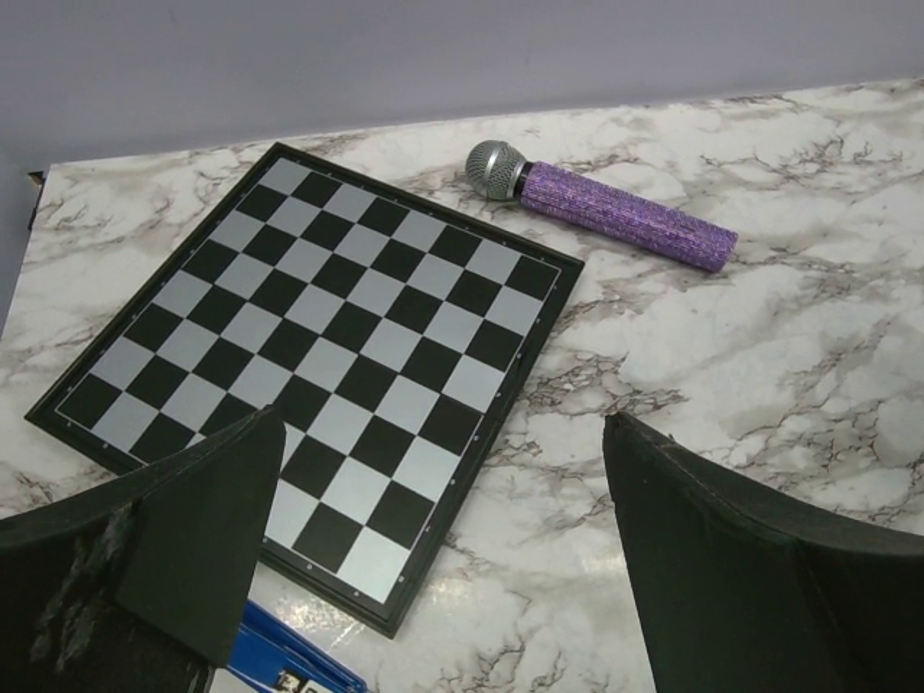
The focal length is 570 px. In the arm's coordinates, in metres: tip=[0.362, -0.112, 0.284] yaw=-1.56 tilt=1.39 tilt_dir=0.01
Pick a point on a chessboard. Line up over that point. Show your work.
Chessboard: at (332, 299)
Spot straight below the gripper: (458, 575)
Gap right in the image ≈ -0.102 m
Gap up in the image ≈ 0.206 m
Image right, in the arm's axes = (cos(yaw), sin(yaw)) = (cos(-1.56), sin(-1.56)) = (0.011, -1.000)
Image up, in the arm's axes = (-sin(yaw), cos(yaw)) = (1.000, 0.011)
Move = gap right · image right + gap up · image up = -0.102 · (0.011, -1.000) + 0.206 · (1.000, 0.011) = (0.205, 0.104) m
New position = tip + move = (0.362, -0.112) + (0.205, 0.104) = (0.567, -0.008) m
Length of the move = √(0.205² + 0.104²) = 0.230 m
Lined up already (within 0.02 m)? 0.230 ≥ 0.02, so no
